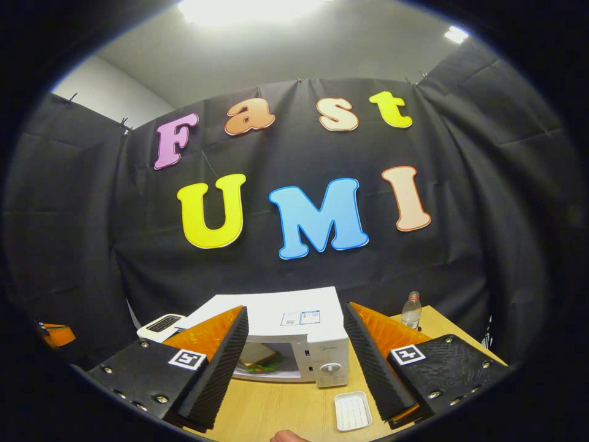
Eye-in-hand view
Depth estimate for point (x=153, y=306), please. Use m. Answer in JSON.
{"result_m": 0.651}
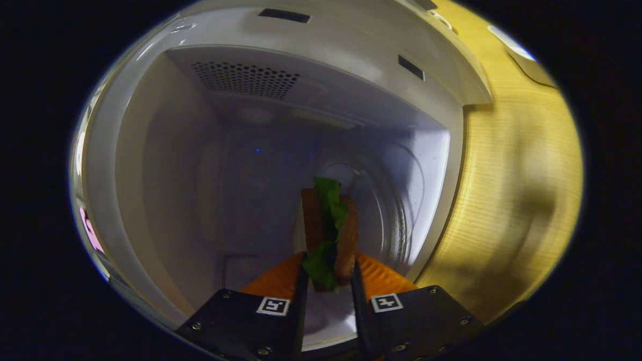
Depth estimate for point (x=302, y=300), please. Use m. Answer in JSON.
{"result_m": 0.063}
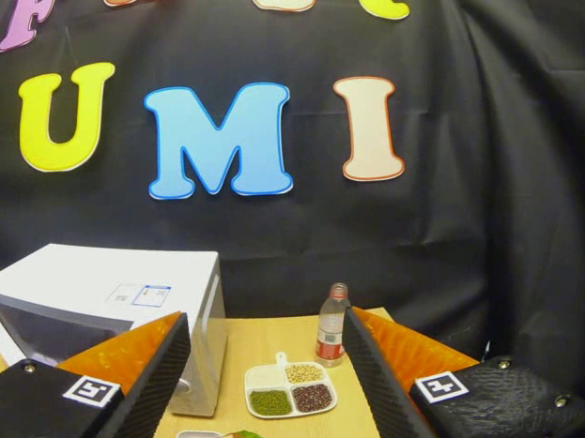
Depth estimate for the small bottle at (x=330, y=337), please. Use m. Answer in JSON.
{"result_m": 0.514}
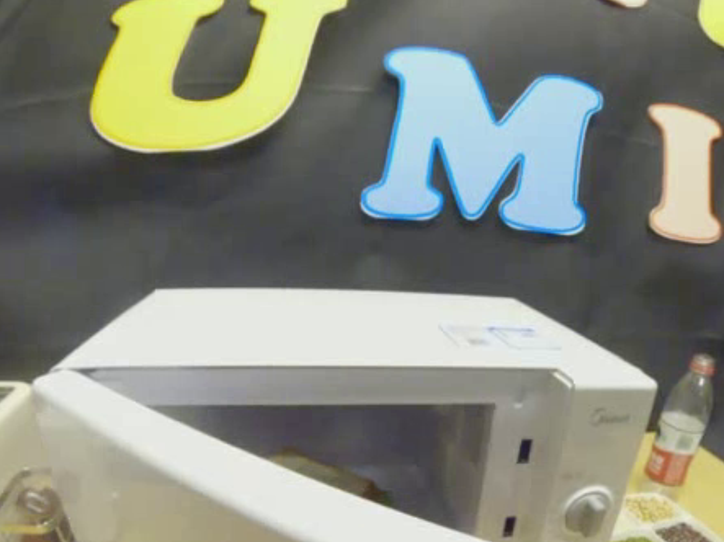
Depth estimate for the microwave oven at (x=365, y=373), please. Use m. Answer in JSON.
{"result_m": 0.334}
